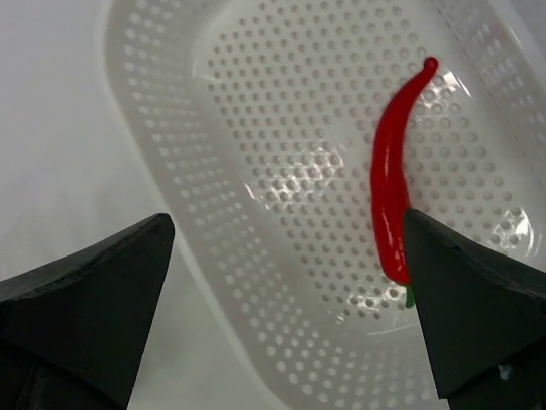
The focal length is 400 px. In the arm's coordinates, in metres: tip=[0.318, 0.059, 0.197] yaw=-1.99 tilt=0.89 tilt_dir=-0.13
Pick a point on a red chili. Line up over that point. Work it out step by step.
Red chili: pixel (391, 198)
Going straight down, the gripper lands at: (366, 189)
Error right in the picture ≈ 0.022 m
Error up in the picture ≈ -0.005 m
Picture right, in the arm's axes = (cos(yaw), sin(yaw)) = (cos(-1.99), sin(-1.99)) = (-0.407, -0.913)
Picture up, in the arm's axes = (-sin(yaw), cos(yaw)) = (0.913, -0.407)
Move = error right × picture right + error up × picture up = 0.022 × (-0.407, -0.913) + (-0.005) × (0.913, -0.407) = (-0.014, -0.018) m
Goal = tip + move = (0.318, 0.059) + (-0.014, -0.018) = (0.304, 0.041) m
Distance to move = √((-0.014)² + (-0.018)²) = 0.023 m
Lined up before the move (within 0.02 m)? 0.023 ≥ 0.02, so no
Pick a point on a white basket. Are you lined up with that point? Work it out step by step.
White basket: pixel (262, 41)
Going straight down, the gripper lands at: (366, 189)
Error right in the picture ≈ -0.082 m
Error up in the picture ≈ 0.119 m
Picture right, in the arm's axes = (cos(yaw), sin(yaw)) = (cos(-1.99), sin(-1.99)) = (-0.407, -0.913)
Picture up, in the arm's axes = (-sin(yaw), cos(yaw)) = (0.913, -0.407)
Move = error right × picture right + error up × picture up = -0.082 × (-0.407, -0.913) + 0.119 × (0.913, -0.407) = (0.142, 0.026) m
Goal = tip + move = (0.318, 0.059) + (0.142, 0.026) = (0.460, 0.085) m
Distance to move = √(0.142² + 0.026²) = 0.144 m
Lined up (within 0.02 m)? 0.144 ≥ 0.02, so no
